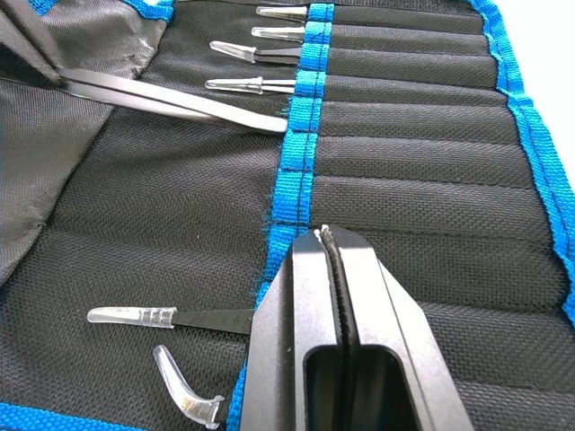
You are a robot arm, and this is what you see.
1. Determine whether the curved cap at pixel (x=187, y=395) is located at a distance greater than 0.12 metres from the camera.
no
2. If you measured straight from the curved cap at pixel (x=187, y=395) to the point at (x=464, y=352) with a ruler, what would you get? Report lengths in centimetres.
6.8 centimetres
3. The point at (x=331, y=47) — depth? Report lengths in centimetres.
15.6 centimetres
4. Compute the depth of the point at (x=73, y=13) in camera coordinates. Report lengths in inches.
6.2 inches
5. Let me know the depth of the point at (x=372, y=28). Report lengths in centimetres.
16.3 centimetres
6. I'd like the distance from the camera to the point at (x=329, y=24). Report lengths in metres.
0.164 metres
